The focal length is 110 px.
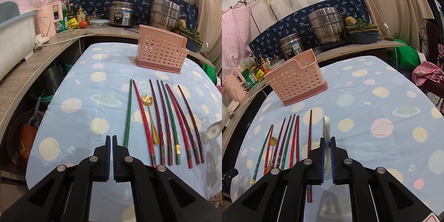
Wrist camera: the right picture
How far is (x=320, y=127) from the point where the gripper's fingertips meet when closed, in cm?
12.2

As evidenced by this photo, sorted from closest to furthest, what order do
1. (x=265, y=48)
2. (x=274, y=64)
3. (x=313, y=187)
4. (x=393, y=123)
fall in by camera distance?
(x=313, y=187) < (x=393, y=123) < (x=274, y=64) < (x=265, y=48)

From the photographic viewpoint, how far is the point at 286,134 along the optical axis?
26.9 cm

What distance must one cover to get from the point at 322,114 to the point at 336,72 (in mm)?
243

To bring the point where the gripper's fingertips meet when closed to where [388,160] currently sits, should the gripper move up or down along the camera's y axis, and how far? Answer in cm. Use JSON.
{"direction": "down", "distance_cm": 4.0}

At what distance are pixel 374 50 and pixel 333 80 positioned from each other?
507 millimetres

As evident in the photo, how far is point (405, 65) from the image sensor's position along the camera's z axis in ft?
2.240

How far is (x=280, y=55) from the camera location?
0.948 metres

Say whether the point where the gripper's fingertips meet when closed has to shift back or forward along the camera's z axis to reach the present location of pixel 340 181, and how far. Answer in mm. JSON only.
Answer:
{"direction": "back", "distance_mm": 70}

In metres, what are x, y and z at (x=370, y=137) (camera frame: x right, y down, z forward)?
(0.072, 0.050, 0.189)

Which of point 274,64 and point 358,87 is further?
point 274,64

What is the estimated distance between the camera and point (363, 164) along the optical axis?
158 mm

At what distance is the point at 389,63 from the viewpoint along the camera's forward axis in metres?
0.775

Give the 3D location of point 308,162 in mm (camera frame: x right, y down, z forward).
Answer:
(-18, 38, 70)

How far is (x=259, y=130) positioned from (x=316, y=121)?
25.0 cm

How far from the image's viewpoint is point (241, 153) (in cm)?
27.3

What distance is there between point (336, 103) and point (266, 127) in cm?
26.3

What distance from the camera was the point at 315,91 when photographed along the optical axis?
35.9 cm

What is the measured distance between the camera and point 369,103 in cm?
25.1

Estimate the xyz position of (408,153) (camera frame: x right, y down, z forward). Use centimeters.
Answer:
(13.2, 7.3, 13.9)

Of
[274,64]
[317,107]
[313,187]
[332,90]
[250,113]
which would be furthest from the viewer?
[274,64]

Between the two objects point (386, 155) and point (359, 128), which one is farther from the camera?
point (359, 128)

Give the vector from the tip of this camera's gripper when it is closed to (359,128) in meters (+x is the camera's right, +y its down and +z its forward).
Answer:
(0.060, -0.005, 0.084)

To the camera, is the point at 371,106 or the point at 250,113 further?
the point at 250,113

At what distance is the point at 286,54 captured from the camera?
2.594 feet

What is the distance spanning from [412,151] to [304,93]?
0.349 m

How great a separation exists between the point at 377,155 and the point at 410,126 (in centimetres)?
9.3
